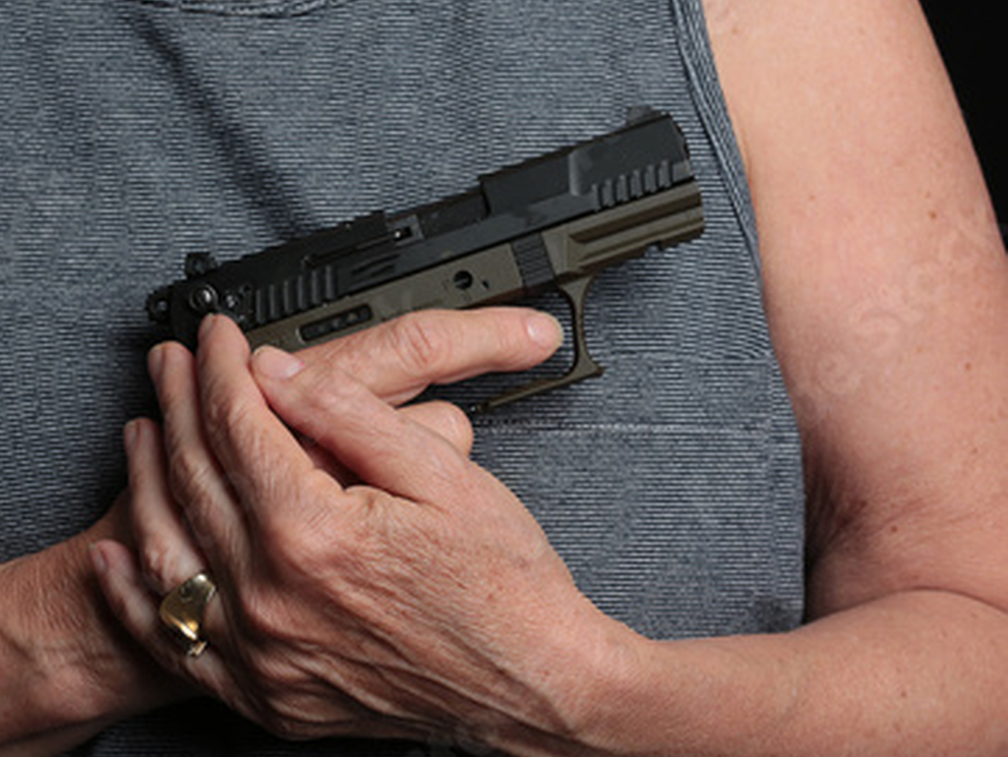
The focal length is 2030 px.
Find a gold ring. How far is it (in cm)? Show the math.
Location: (188, 613)
Edge pixels: (185, 652), (196, 574)
Span in the image = √((196 − 185)² + (652 − 574)²) = 79 px
Actual span ≈ 2.2 cm
Depth = focal length × actual span ÷ span in the image = 2030 × 2.2 ÷ 79 = 56.5 cm
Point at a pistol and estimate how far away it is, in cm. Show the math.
Location: (459, 250)
Edge pixels: (157, 322), (699, 194)
Span in the image = √((699 − 157)² + (322 − 194)²) = 557 px
Actual span ≈ 16.9 cm
Depth = focal length × actual span ÷ span in the image = 2030 × 16.9 ÷ 557 = 61.6 cm
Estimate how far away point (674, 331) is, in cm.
64.4
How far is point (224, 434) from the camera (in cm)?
57.2
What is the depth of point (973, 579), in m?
0.664
